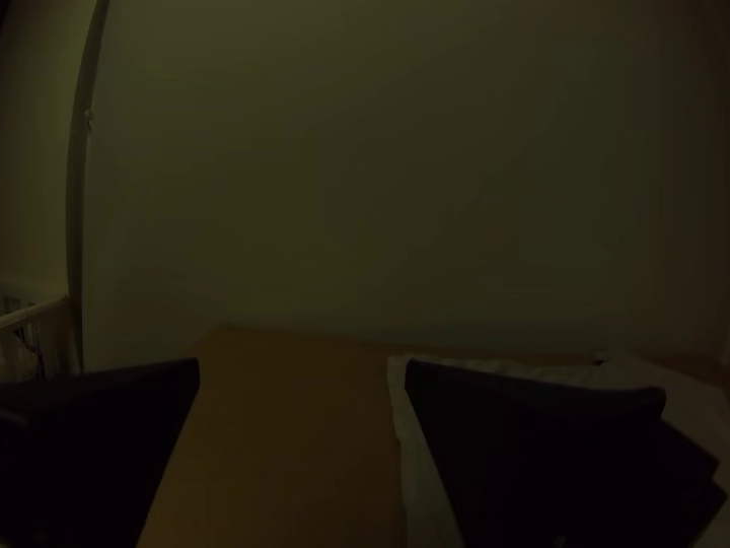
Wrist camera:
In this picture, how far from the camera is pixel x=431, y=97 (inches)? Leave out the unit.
20.9
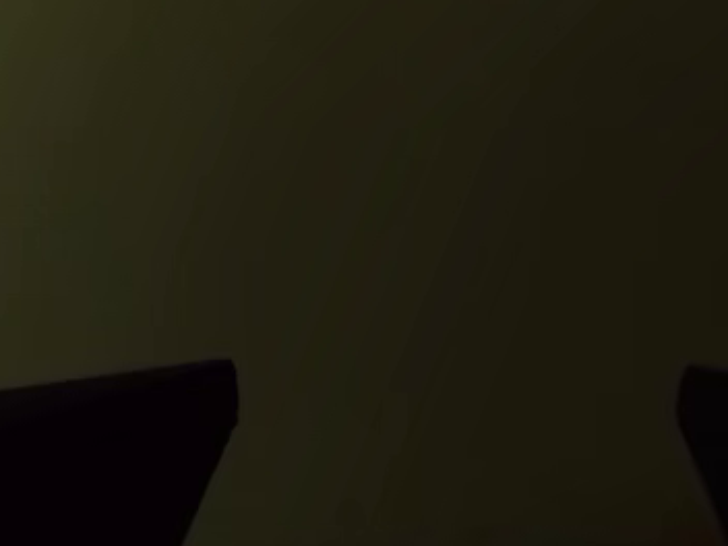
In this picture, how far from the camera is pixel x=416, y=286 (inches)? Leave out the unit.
23.7
